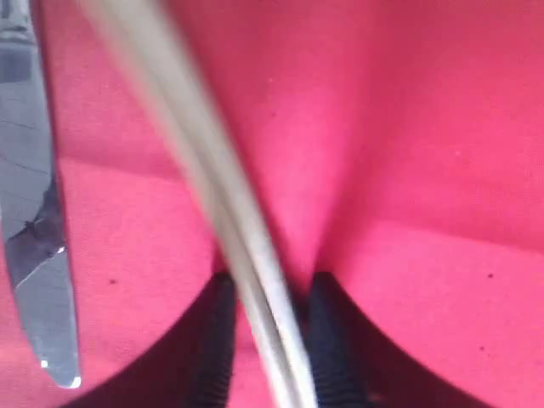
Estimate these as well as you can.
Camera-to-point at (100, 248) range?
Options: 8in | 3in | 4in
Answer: 4in
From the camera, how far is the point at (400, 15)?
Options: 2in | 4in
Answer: 4in
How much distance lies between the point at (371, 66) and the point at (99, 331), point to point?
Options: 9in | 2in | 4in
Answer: 4in
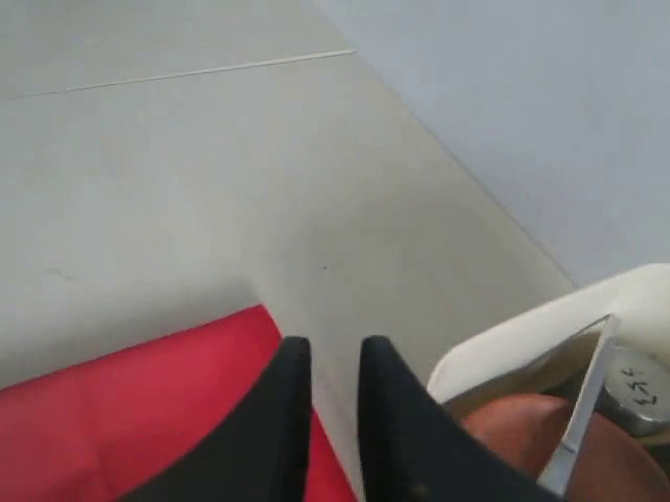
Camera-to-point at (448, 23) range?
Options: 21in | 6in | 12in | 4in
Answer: 21in
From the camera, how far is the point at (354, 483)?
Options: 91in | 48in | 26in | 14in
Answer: 14in
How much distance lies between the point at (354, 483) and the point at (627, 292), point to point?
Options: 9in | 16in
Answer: 9in
